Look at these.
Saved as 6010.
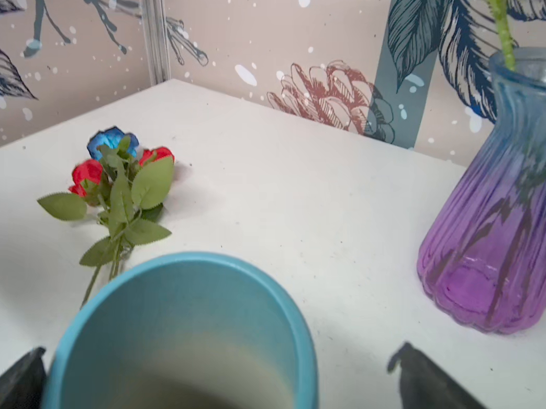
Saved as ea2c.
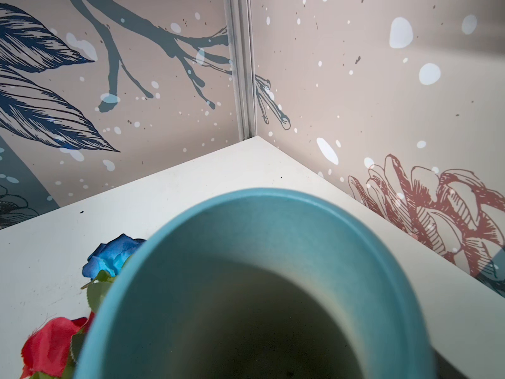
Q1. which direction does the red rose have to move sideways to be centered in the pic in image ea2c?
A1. Right

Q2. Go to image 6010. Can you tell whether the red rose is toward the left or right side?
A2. Left

